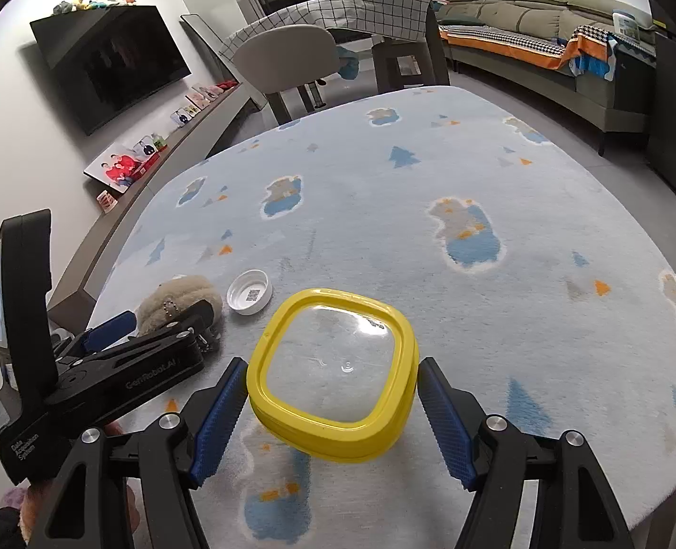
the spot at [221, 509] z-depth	5.2 inches.
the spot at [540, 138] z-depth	11.1 inches.
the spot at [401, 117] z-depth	15.8 inches.
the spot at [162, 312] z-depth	7.2 inches.
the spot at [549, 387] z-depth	5.0 inches.
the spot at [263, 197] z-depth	13.8 inches.
